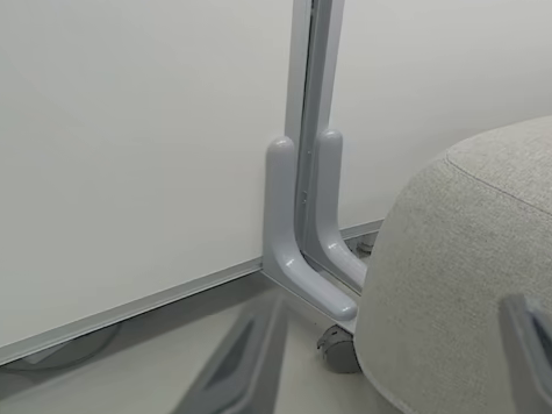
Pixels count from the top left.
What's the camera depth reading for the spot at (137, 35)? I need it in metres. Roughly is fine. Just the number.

0.55

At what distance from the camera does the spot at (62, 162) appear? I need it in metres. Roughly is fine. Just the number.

0.56

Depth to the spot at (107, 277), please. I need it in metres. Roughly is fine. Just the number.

0.63

